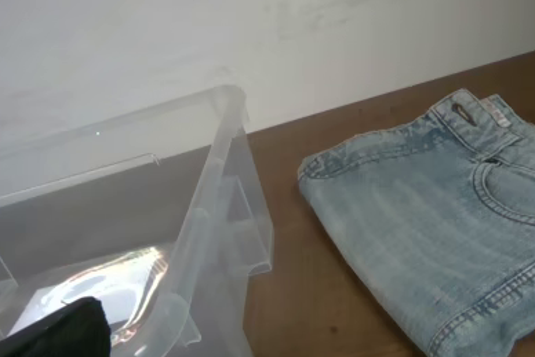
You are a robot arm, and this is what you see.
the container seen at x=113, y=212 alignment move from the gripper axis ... left 204mm and down 159mm
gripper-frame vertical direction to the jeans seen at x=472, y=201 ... down
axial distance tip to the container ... 300mm
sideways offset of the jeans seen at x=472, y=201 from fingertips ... right 112mm
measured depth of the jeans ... 334mm
